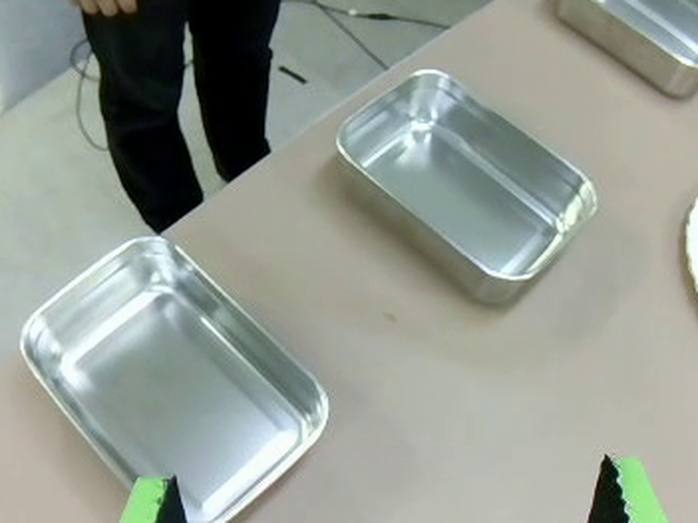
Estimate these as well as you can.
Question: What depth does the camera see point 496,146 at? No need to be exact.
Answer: Somewhere near 58 cm.

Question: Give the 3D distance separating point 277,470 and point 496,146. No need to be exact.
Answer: Roughly 32 cm.

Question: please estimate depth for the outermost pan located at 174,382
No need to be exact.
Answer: I'd say 48 cm.

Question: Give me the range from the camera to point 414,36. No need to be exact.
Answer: 197 cm or so.

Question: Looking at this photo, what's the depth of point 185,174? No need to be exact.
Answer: Roughly 137 cm.

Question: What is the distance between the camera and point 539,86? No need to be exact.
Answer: Roughly 66 cm.

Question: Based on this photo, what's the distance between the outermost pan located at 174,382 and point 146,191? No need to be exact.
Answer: Around 95 cm.

